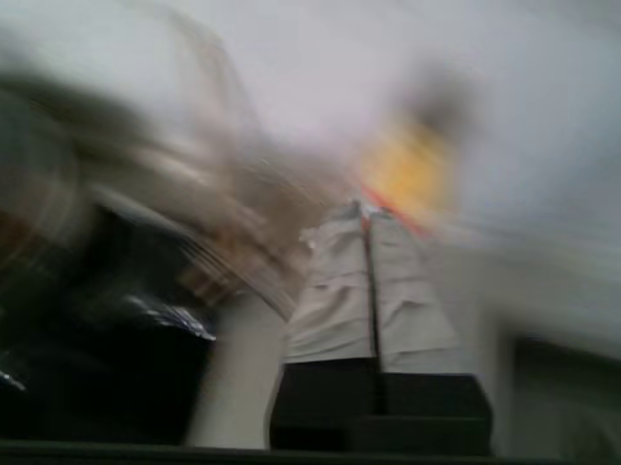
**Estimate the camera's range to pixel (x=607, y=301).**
Approx. 50.8 cm.

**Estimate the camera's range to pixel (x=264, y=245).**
Approx. 51.0 cm.

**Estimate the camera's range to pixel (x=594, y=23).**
Approx. 31.9 cm.

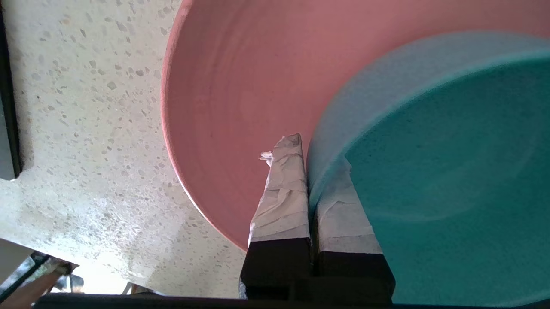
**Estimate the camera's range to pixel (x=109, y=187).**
Approx. 18.9 cm.

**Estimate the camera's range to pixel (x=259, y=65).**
Approx. 12.8 cm.

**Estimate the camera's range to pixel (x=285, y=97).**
Approx. 13.7 cm.

